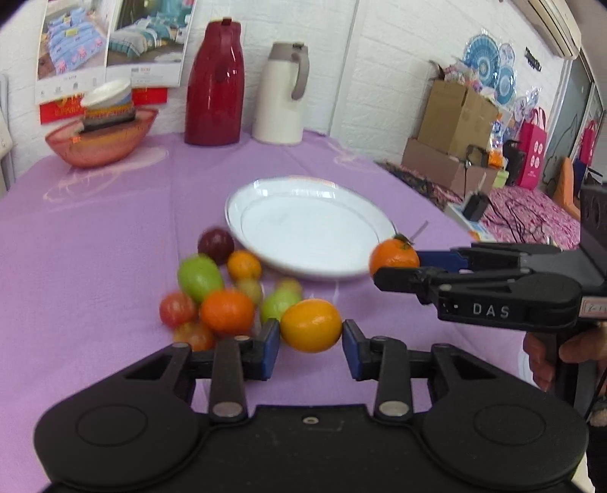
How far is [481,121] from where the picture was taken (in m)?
0.76

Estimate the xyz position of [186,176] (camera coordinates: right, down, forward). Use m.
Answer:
(-0.206, -0.139, 0.420)

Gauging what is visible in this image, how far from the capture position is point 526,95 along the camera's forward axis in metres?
1.01

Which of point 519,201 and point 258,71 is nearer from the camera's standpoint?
point 258,71

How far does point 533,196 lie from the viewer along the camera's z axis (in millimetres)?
1254

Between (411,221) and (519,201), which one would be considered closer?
(411,221)

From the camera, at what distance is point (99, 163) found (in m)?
0.40

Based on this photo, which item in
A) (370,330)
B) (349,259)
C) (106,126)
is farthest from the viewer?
(106,126)

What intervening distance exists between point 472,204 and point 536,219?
0.66m

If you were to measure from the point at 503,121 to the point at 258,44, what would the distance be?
1246 millimetres

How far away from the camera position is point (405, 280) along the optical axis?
0.575 ft

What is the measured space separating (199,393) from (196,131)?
0.56 m

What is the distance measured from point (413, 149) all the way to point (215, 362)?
1.01m

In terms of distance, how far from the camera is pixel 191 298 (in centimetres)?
21.2

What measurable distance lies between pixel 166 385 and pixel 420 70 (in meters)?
1.06

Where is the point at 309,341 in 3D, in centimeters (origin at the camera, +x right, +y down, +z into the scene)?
(-0.1, 4.1, 14.0)

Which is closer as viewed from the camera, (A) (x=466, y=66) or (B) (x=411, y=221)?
(B) (x=411, y=221)

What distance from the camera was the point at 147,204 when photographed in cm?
33.7

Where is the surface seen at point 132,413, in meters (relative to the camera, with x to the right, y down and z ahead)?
(-0.042, 0.036, 0.050)

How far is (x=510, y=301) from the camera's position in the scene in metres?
0.11

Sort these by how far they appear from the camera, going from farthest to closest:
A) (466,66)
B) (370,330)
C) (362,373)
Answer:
(466,66) → (370,330) → (362,373)

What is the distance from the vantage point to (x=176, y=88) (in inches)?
20.91

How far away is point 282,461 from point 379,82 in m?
0.94
